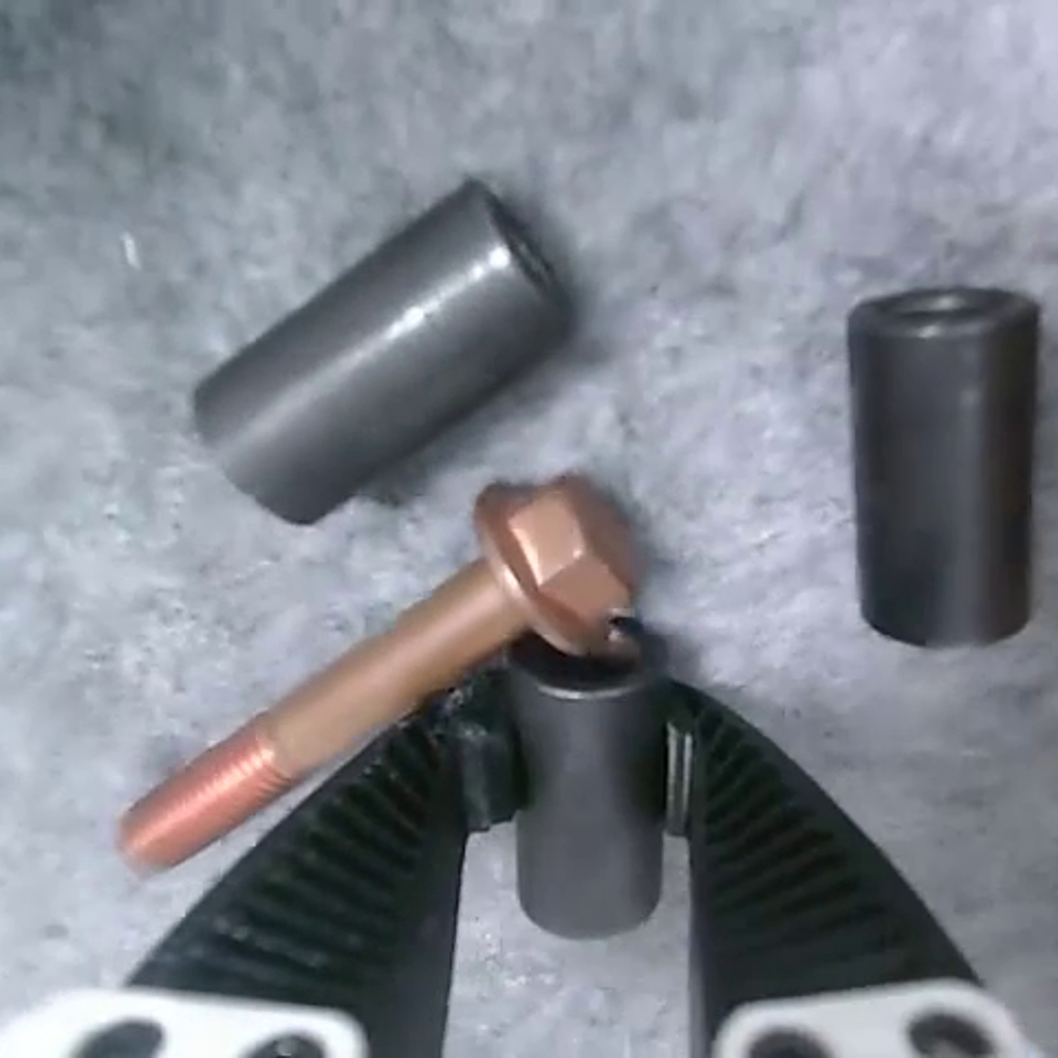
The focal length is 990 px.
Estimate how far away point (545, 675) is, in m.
0.10
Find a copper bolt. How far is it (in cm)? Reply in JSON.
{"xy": [378, 673], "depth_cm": 10.9}
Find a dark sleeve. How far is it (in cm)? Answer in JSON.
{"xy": [589, 823], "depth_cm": 10.6}
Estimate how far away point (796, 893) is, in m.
0.09
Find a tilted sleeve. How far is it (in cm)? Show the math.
Location: (378, 355)
Opposite edges: (329, 287), (437, 432)
Span in the image = √((437 - 329)² + (432 - 287)²) = 181 px
True span ≈ 1.6 cm
Depth = focal length × true span / span in the image = 990 × 1.6 / 181 = 8.8 cm
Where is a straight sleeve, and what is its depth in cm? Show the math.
Location: (944, 468)
Opposite edges: (943, 287), (943, 646)
Span in the image = 646 - 287 = 359 px
True span ≈ 3.6 cm
Depth = focal length × true span / span in the image = 990 × 3.6 / 359 = 9.9 cm
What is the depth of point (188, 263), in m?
0.10
